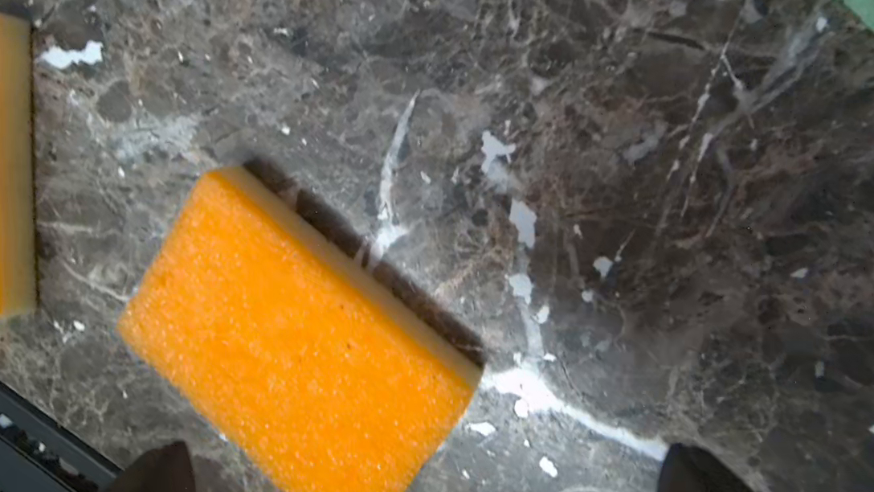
Q: How should the gripper move laterally to back off from the skewed orange sponge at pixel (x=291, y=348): to the right or to the left?
A: Right.
Q: fingertips short of the skewed orange sponge after moving the gripper 6 in forward?
A: No.
